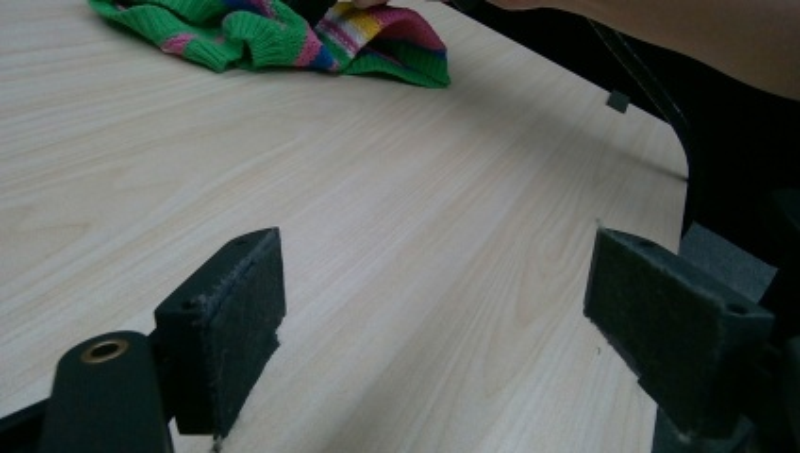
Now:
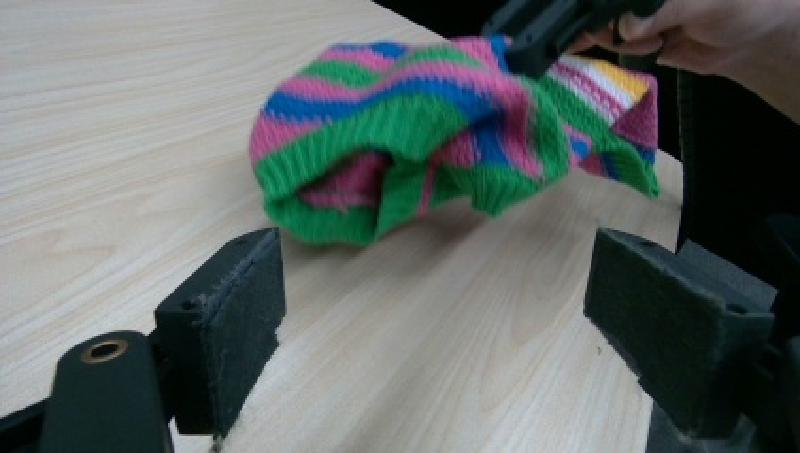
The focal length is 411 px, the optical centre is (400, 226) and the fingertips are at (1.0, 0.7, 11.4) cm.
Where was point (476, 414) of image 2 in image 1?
[480, 398]
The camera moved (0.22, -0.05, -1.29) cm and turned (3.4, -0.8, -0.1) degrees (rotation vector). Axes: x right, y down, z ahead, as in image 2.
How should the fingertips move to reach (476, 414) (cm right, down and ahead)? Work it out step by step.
Match in image 1: (480, 398)
Lens distortion: small
Without the rotation = (480, 398) rotated by (-3.4, 0.8, 0.1) degrees = (488, 428)
Parallax in y = 428 - 414 = 14 px
Pixels from centre = 428 - 226 = 202 px
Depth = (focal length * move down - pixels from centre * move ahead) / parallax = (411 * (-0.05) - 202 * (-1.29)) / 14 = (-20.55 - (-260.58)) / 14 = 240.03 / 14 = 17.1 cm
Right of the camera = (x - centre x) * depth / focal length = (476 - 400) * 17.1 / 411 = 3.2 cm
Down from the camera = (y - centre y) * depth / focal length = (414 - 226) * 17.1 / 411 = 7.8 cm
From the fingertips = (right, down, depth) - fingertips = (3.2, 7.8, 17.1) - (1.0, 0.7, 11.4) = (2.2, 7.1, 5.7) cm
Is that point where the fingertips would close? no
